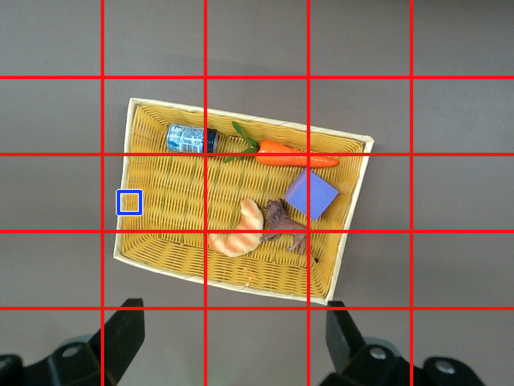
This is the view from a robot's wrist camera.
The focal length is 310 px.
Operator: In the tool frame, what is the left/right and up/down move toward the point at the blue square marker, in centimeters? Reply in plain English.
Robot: Needs 21 centimeters left and 0 centimeters up to point at the point at the blue square marker.
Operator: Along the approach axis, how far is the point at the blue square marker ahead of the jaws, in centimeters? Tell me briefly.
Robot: I'd say 38 centimeters.
